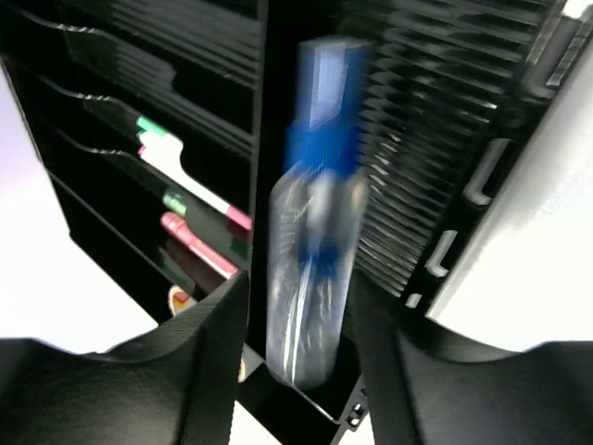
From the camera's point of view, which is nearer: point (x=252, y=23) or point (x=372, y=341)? point (x=372, y=341)
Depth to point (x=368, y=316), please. 0.115 m
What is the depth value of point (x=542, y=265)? 0.133 m
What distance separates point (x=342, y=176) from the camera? 0.128 m
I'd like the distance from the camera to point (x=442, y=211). 0.139 m
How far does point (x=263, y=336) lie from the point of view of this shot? 0.219 m
